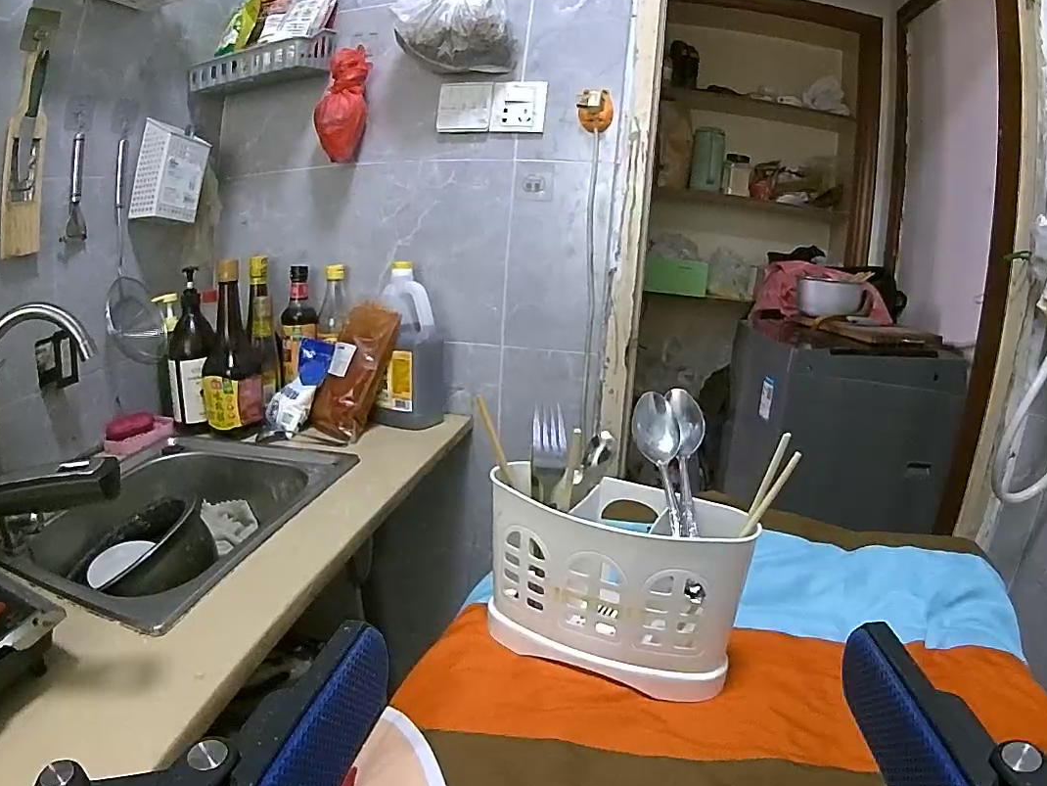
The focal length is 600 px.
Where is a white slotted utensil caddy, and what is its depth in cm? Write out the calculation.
Position in the image: (641, 609)
Endpoints: (494, 553), (735, 612)
Apparent size = sqrt((735 - 494)^2 + (612 - 553)^2) = 248 px
True size: about 17.3 cm
Depth = focal length * true size / apparent size = 600 * 17.3 / 248 = 41.9 cm
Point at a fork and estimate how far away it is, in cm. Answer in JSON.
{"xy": [548, 437], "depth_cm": 44.9}
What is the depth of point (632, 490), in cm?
44.1
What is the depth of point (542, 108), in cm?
79.8
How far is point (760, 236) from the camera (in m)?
2.098
